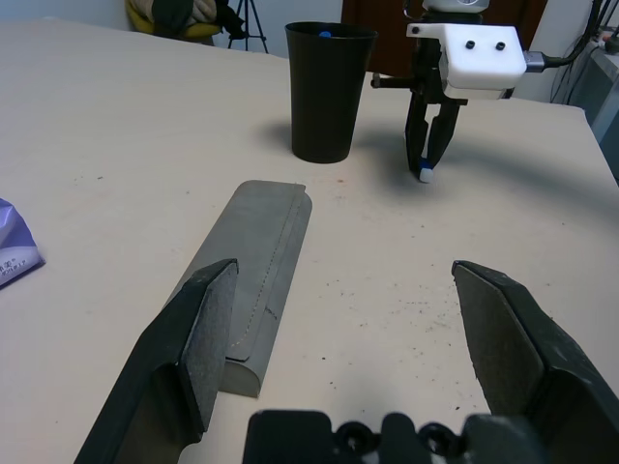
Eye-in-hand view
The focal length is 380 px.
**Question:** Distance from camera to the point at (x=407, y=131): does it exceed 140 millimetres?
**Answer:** Yes.

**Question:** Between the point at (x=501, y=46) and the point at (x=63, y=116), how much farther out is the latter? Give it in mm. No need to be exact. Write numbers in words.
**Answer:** One hundred ninety-four millimetres.

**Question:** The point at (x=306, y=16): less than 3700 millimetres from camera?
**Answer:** Yes.

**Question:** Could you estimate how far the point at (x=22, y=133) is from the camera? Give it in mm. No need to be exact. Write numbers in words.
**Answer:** Three hundred ninety millimetres.

